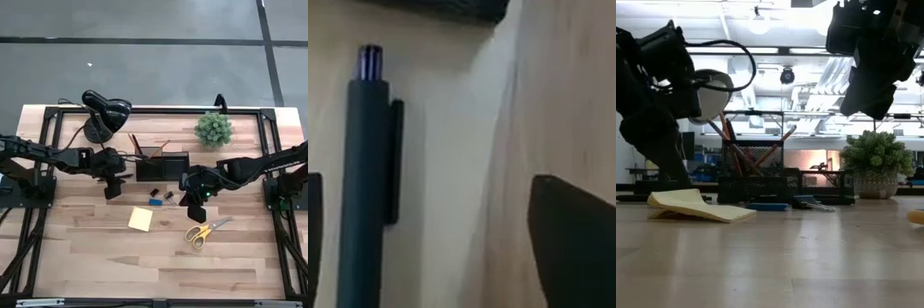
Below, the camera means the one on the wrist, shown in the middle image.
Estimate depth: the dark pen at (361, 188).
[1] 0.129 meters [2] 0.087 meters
1

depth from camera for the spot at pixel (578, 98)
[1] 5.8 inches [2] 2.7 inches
1

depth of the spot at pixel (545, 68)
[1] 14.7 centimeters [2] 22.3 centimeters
1

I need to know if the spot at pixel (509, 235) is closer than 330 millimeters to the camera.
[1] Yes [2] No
1

